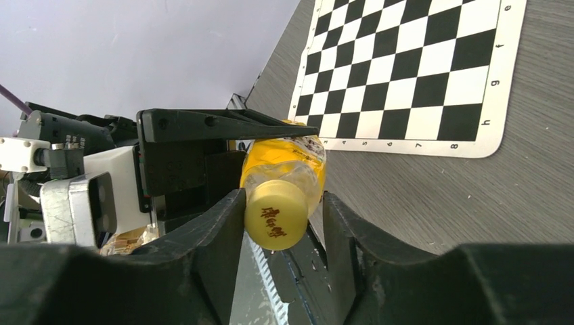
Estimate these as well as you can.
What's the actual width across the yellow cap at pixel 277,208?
1.1 inches
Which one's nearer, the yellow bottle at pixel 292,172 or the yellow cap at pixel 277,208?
The yellow cap
